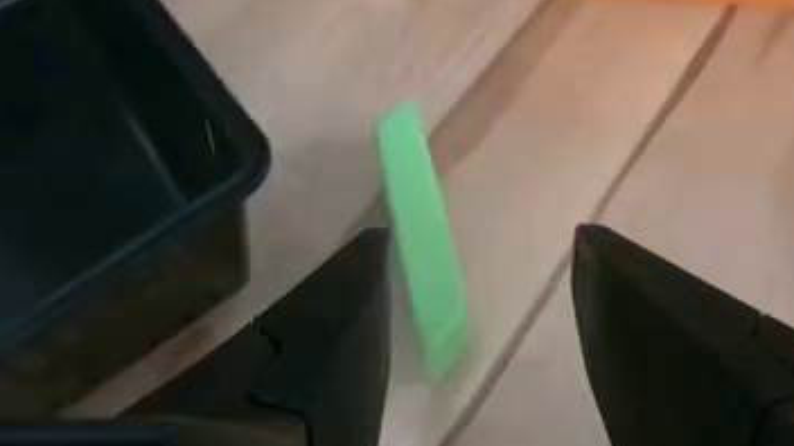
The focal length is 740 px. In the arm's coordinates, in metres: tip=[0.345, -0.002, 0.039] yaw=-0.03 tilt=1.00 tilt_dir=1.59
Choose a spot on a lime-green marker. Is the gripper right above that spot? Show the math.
Lime-green marker: pixel (425, 264)
Going straight down, the gripper lands at: (501, 382)
Gap right in the picture ~ -0.013 m
Gap up in the picture ~ 0.016 m
Picture right, in the arm's axes = (cos(yaw), sin(yaw)) = (cos(-0.03), sin(-0.03)) = (1.000, -0.030)
Picture up, in the arm's axes = (-sin(yaw), cos(yaw)) = (0.030, 1.000)
Move = gap right * picture right + gap up * picture up = -0.013 * (1.000, -0.030) + 0.016 * (0.030, 1.000) = (-0.013, 0.016) m
Target = tip + move = (0.345, -0.002) + (-0.013, 0.016) = (0.332, 0.014) m
Length of the move = sqrt((-0.013)**2 + 0.016**2) = 0.021 m
Lined up (within 0.02 m)? 0.021 >= 0.02, so no
